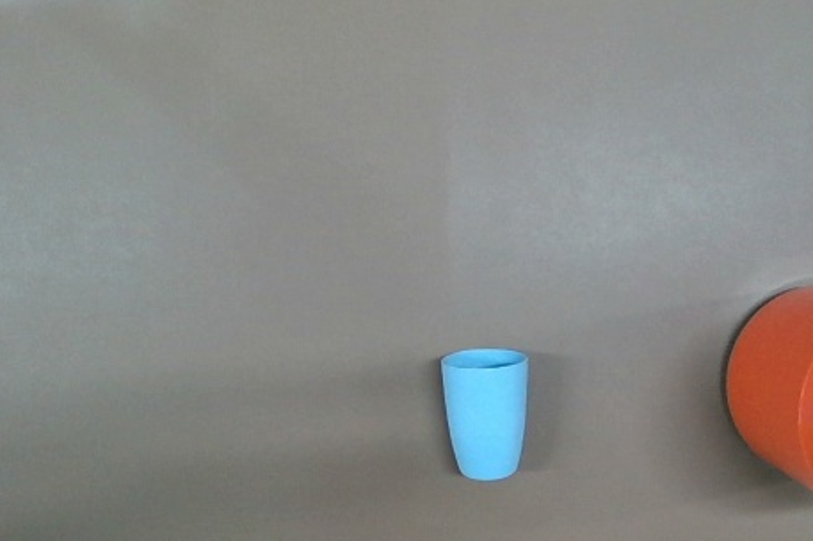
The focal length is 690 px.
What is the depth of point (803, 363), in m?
0.51
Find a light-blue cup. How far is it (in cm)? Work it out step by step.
Pixel: (484, 379)
Opposite edges: (484, 349), (484, 479)
Size in pixels = 479 − 349 = 130 px
True size ≈ 12.0 cm
Distance from the camera = focal length × true size / size in pixels = 690 × 12.0 / 130 = 63.7 cm
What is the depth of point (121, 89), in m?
0.64
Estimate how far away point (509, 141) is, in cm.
64.5
